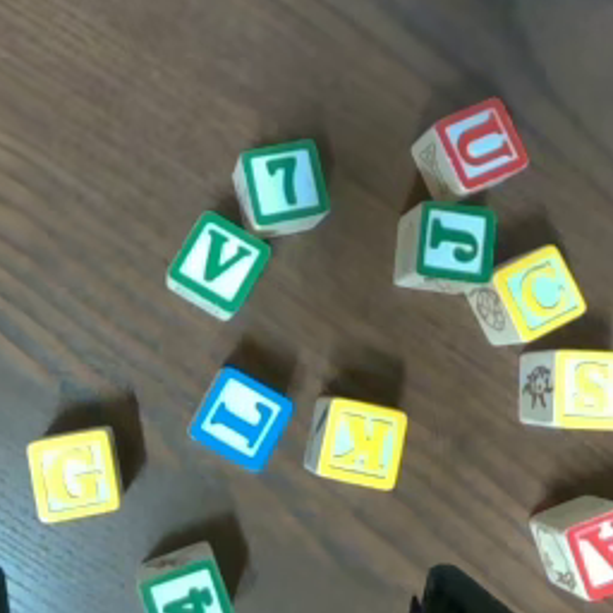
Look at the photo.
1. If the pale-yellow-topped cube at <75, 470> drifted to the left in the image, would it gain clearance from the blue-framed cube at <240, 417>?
yes
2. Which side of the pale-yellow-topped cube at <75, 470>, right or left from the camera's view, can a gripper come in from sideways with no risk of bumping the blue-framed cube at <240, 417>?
left
